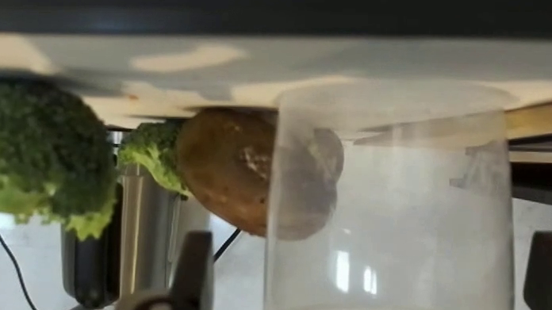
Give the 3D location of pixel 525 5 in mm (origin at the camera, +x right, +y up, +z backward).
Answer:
(38, 23, -92)

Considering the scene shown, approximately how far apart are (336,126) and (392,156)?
1.5cm

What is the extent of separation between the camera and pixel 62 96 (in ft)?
0.448

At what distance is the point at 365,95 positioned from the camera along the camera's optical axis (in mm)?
142

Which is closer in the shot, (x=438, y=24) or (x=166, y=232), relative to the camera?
(x=438, y=24)

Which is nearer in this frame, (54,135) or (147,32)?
(147,32)

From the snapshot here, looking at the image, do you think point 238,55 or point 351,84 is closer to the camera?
point 238,55

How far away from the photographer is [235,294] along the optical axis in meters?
0.763

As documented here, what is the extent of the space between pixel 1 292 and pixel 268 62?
809mm

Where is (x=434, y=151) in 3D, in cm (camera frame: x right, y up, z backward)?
(3.8, 0.1, -14.2)

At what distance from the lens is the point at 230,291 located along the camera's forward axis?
2.508 ft

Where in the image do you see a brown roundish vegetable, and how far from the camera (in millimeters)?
(226, 166), 191 millimeters

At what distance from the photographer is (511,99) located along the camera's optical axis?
159 mm

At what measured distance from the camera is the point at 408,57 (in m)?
0.109

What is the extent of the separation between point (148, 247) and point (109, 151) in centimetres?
51.6

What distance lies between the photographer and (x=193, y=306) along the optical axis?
4.77 inches

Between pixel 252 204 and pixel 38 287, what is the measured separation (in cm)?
69.6

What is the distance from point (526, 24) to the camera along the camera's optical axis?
0.303 feet

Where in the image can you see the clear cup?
(388, 219)
